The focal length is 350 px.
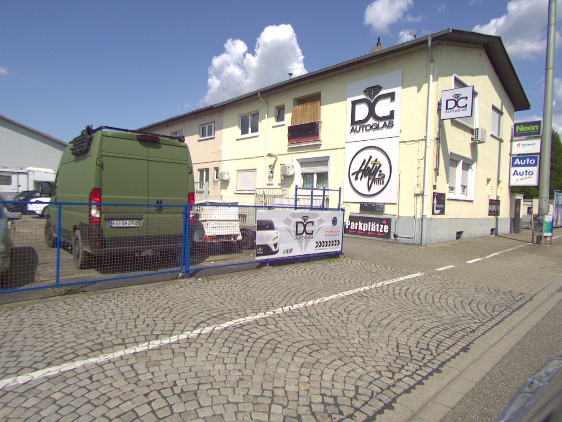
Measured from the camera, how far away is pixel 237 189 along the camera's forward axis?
69.6 feet

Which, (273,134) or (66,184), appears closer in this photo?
(66,184)

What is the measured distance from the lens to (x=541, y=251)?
12.8 meters

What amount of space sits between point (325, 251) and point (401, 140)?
7146mm

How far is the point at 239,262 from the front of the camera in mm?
7729

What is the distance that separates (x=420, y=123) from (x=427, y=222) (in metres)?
3.55

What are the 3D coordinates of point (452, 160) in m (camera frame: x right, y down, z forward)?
(6.99, -2.00, 14.73)

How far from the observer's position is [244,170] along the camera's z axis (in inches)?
816

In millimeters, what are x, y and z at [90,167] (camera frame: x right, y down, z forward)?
(-3302, -730, 5844)

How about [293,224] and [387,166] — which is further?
[387,166]

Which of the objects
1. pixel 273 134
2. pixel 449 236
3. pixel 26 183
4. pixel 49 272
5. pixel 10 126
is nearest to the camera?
pixel 49 272

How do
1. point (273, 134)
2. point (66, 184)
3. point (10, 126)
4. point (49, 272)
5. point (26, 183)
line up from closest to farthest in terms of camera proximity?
point (49, 272), point (66, 184), point (273, 134), point (26, 183), point (10, 126)

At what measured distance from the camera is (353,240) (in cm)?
1391

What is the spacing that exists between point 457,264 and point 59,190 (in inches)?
383

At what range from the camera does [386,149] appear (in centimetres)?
1425

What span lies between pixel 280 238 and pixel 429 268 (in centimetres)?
367

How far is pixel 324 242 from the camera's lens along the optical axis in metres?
8.74

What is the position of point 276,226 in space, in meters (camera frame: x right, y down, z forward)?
(-0.10, 0.32, 7.56)

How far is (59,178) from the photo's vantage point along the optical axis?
7.66m

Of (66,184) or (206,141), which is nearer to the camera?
(66,184)

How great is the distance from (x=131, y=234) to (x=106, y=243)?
1.59ft

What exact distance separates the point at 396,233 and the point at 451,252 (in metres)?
2.94

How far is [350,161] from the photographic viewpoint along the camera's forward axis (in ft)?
50.8
